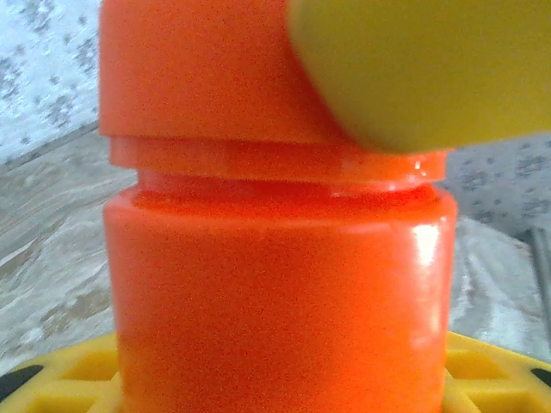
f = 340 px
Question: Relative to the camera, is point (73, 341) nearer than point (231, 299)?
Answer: Nope.

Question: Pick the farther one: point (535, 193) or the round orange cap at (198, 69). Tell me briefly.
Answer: Point (535, 193) is further away.

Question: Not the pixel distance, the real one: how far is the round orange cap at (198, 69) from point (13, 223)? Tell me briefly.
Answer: They're about 43.1cm apart.

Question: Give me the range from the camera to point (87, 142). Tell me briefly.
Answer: About 49.0cm.

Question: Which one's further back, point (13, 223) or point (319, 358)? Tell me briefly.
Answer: Point (13, 223).

